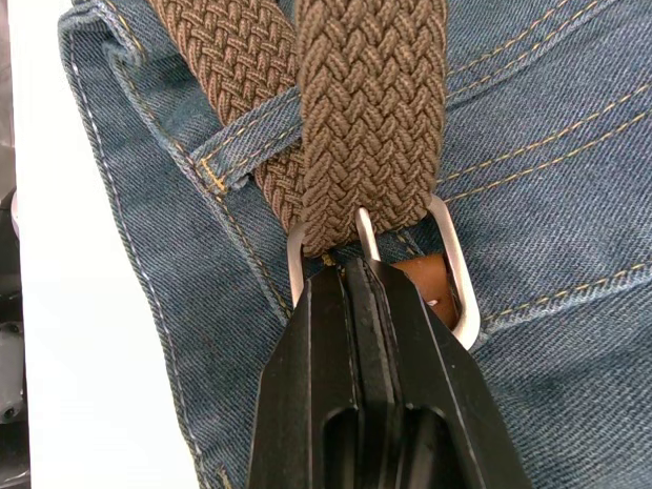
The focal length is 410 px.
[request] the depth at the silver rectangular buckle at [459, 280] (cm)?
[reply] 8.7
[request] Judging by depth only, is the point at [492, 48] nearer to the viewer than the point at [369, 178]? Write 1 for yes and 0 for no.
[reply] 0
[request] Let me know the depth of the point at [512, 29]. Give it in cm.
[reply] 11.2
